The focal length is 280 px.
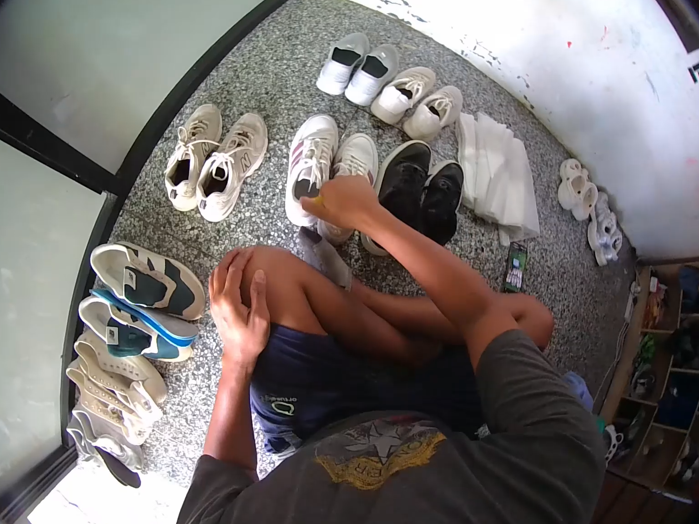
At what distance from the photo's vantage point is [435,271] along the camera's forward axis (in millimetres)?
416

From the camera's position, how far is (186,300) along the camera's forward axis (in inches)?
19.46

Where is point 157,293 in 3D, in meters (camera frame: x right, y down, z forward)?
(-0.385, 0.062, 0.460)

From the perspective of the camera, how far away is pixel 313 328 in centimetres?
41.7

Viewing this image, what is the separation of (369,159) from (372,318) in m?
0.349

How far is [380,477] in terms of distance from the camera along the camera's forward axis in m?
0.247

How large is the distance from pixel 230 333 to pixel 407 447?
273 millimetres

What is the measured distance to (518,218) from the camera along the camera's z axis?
69.6 centimetres

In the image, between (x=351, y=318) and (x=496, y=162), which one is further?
(x=496, y=162)

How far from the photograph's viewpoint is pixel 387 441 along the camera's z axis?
1.029 ft

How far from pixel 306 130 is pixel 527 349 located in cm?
59.8

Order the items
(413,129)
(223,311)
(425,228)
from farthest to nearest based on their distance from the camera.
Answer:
(413,129) → (425,228) → (223,311)

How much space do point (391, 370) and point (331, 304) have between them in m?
0.206

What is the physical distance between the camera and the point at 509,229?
0.744 m

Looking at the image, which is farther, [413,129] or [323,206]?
[413,129]

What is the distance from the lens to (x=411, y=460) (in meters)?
0.247

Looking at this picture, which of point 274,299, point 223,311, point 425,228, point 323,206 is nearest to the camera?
point 223,311

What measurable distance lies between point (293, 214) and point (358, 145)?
21.7 centimetres

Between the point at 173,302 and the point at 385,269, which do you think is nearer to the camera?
the point at 173,302

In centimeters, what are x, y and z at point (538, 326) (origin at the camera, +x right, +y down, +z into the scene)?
(39.3, 13.3, 47.1)

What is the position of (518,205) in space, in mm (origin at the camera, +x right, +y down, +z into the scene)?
(496, -166, 699)

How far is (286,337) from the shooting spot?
1.258 ft

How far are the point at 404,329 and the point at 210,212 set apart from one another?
454 millimetres
